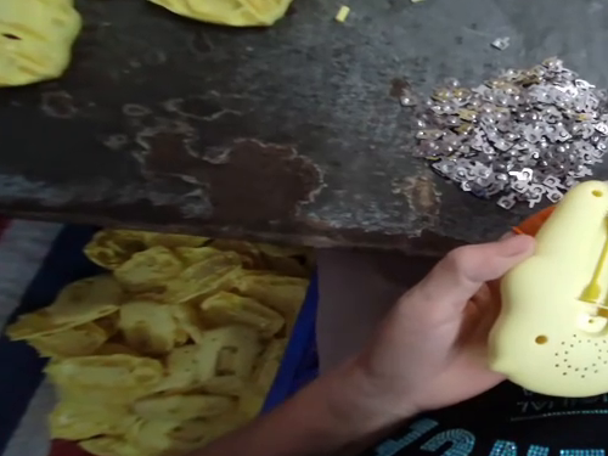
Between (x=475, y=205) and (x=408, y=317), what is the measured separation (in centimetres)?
11.9

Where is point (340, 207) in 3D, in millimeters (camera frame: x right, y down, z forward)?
(13, -16, 288)

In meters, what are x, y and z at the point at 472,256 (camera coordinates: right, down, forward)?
(0.047, 0.013, 0.146)

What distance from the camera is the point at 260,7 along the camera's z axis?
320 mm

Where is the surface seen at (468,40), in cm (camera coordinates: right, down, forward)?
(8.5, -16.9, 27.6)

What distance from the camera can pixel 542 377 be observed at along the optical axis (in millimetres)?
128

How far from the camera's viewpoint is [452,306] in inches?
6.20

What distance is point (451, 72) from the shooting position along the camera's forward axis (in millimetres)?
276

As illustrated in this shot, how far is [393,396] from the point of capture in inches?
7.50

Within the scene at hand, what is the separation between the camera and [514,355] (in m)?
0.131

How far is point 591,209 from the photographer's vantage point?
0.138m

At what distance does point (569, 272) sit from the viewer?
13.7 centimetres

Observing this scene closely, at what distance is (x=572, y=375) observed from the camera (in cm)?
12.5
